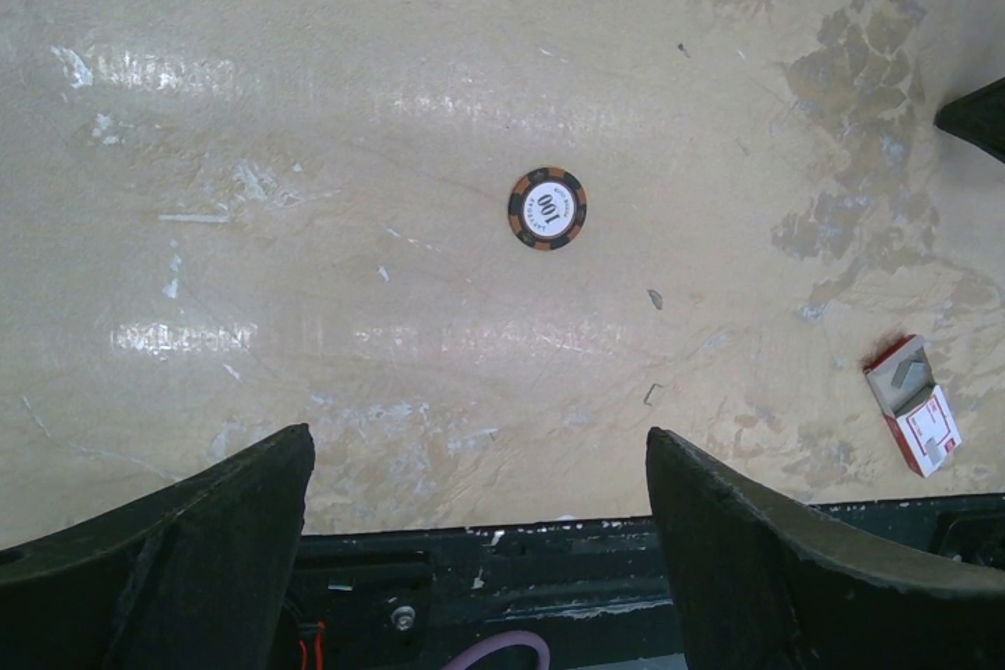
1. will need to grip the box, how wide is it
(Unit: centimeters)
4
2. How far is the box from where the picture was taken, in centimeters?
40
